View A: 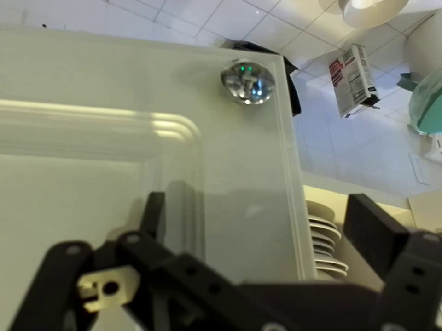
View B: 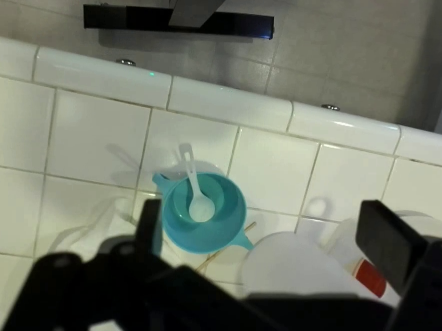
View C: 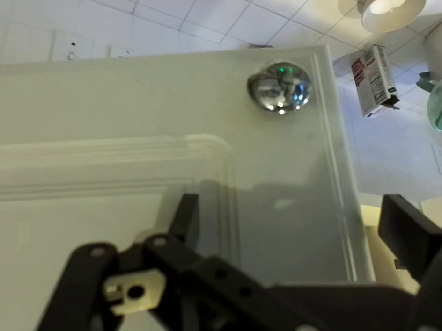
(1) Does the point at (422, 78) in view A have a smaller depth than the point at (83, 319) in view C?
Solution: no
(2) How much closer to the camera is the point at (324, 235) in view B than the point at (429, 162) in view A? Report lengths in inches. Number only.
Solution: 29.9
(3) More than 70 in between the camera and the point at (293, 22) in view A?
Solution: no
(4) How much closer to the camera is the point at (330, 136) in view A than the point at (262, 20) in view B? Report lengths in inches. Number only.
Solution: 9.5
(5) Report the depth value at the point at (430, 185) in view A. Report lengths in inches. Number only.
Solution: 48.5
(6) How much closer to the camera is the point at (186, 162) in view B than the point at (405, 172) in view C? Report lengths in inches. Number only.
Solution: 24.7
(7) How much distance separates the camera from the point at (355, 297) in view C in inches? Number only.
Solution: 3.5
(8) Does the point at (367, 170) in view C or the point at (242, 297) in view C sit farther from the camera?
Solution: point at (367, 170) in view C
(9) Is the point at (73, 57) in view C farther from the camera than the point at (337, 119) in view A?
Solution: no
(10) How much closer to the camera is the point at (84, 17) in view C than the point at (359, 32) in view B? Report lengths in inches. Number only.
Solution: 27.6
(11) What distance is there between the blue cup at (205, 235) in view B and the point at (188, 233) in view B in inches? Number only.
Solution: 0.9
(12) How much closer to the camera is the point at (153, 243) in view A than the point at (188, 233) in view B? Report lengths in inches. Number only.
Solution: 13.6
